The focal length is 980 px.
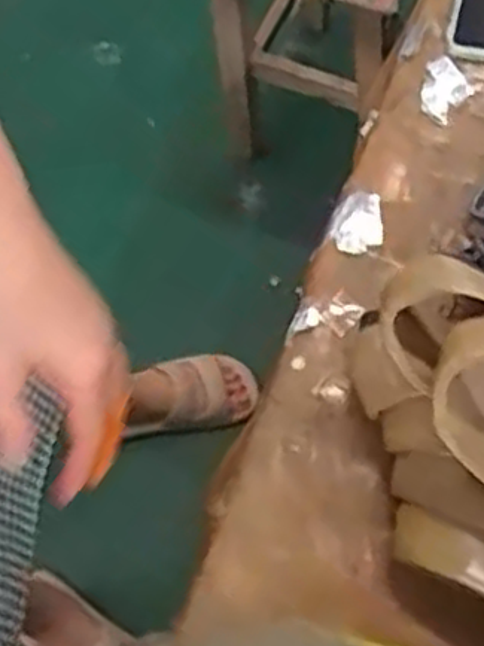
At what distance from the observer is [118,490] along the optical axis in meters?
1.265

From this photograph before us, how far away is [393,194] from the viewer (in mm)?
721

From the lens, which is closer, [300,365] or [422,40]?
[300,365]

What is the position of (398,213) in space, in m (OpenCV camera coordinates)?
(0.116, -0.081, 0.717)

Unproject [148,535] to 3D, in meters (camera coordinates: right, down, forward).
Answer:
(-0.116, 0.264, 1.243)

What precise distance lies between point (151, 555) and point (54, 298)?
0.791 metres

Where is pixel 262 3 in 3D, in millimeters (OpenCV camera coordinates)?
(26, -394, 1198)

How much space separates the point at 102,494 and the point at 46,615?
161 millimetres

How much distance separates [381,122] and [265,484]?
11.22 inches

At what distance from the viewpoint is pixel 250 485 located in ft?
2.165

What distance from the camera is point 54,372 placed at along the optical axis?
50.9 centimetres

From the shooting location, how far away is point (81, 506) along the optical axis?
1248 mm

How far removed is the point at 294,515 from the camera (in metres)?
0.649

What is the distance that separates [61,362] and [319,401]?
0.725 feet

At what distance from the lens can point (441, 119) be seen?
73.1 cm

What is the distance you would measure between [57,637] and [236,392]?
0.382m

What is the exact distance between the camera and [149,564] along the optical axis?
1.227 meters

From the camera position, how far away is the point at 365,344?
66.2 centimetres

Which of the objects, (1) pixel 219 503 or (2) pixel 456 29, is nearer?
(1) pixel 219 503

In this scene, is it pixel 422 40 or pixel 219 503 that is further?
pixel 422 40

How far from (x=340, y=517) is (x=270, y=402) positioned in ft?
0.301
